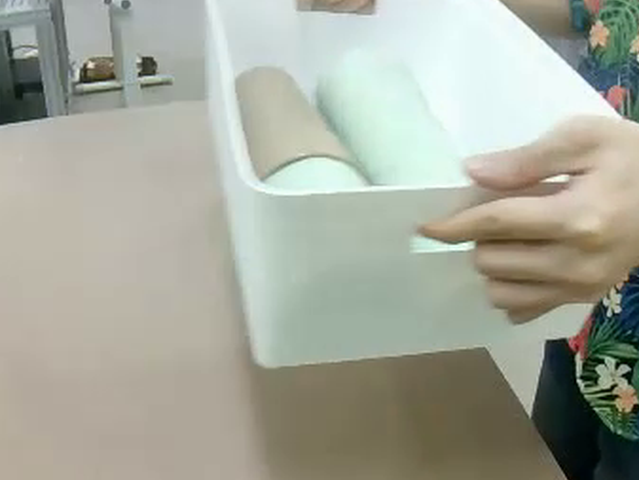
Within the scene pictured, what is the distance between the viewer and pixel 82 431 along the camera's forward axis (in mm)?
554

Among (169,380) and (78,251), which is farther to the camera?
(78,251)

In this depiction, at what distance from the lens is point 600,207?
0.304 metres

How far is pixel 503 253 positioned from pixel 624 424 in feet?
1.356

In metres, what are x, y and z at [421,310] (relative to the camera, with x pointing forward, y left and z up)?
(0.393, -0.060, -0.040)

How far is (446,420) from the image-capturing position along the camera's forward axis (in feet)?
1.937

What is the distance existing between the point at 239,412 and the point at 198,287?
7.21 inches

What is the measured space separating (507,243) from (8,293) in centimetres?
57.7

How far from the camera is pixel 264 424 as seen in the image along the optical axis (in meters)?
0.577

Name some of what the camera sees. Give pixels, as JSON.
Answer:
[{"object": "tan-brown cup", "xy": [281, 122]}]

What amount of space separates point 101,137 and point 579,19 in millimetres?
702

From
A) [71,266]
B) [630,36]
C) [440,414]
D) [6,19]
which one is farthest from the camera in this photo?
[6,19]

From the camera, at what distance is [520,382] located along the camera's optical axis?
1.848 m

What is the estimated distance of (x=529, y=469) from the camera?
21.62 inches

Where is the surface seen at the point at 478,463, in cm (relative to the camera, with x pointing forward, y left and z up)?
(55.3, -14.0, -19.0)

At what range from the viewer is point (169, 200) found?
861 millimetres

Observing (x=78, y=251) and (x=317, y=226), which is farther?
(x=78, y=251)

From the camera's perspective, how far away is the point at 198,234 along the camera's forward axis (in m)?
0.803
